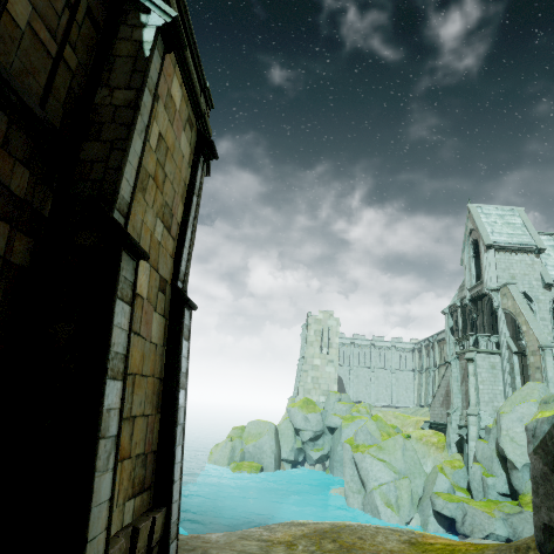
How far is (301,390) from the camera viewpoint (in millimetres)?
52087

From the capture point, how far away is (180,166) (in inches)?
390

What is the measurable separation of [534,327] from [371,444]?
16.2 meters

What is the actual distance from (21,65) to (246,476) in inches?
1744

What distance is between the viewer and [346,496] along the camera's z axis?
103 ft

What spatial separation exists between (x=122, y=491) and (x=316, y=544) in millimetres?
6653

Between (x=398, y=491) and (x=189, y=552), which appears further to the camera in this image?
(x=398, y=491)

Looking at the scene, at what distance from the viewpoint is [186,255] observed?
10.4 m

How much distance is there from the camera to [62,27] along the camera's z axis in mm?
6611

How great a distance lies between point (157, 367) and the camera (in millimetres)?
8482

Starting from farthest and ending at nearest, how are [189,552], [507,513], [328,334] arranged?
[328,334], [507,513], [189,552]

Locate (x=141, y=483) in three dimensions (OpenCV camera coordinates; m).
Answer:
(-2.69, 4.11, 7.44)

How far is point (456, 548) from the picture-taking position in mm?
10008

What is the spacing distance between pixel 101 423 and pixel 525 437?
27363 millimetres

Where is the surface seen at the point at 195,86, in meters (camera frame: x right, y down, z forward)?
(-2.11, -4.94, 9.97)

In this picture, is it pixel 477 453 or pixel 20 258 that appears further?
pixel 477 453

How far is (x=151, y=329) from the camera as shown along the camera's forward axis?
321 inches

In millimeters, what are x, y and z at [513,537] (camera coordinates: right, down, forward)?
(13380, 14717, 20233)

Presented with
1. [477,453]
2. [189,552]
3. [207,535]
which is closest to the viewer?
[189,552]

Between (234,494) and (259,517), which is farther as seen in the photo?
(234,494)

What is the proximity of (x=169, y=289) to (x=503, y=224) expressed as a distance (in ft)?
120

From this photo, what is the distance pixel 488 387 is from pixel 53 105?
34.4m

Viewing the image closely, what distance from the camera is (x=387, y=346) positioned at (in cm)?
6697
